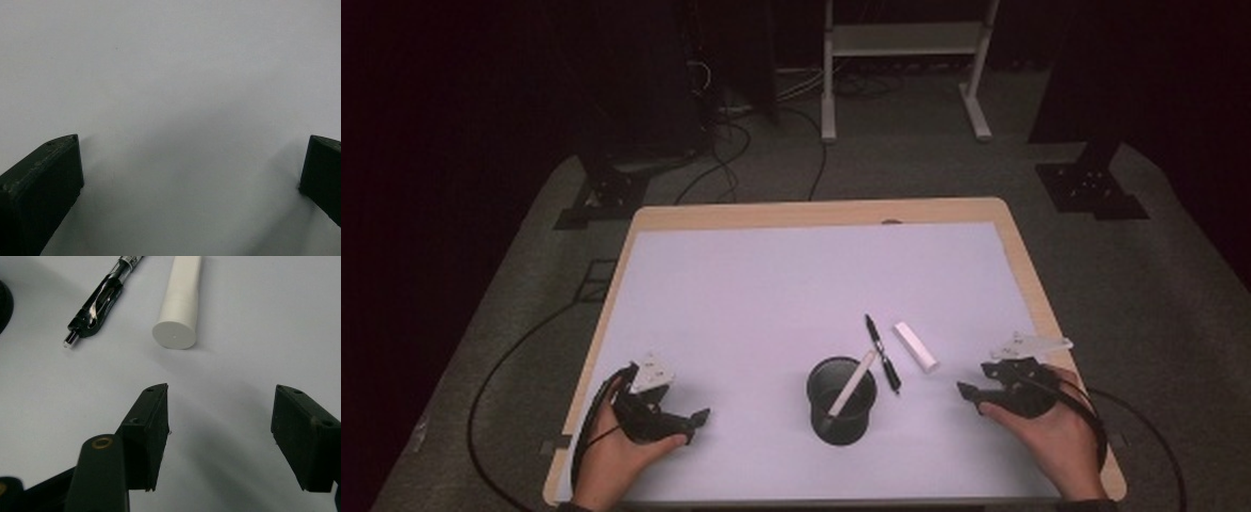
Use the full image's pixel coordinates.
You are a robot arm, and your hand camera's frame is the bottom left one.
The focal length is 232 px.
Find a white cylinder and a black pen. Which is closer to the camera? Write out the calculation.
White cylinder: pixel (180, 301), depth: about 13.6 cm
Black pen: pixel (100, 301), depth: about 15.7 cm
Compare the depths: 13.6 < 15.7
Closer to the camera: white cylinder
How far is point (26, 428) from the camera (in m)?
0.130
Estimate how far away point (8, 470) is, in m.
0.121
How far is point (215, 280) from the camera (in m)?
0.176
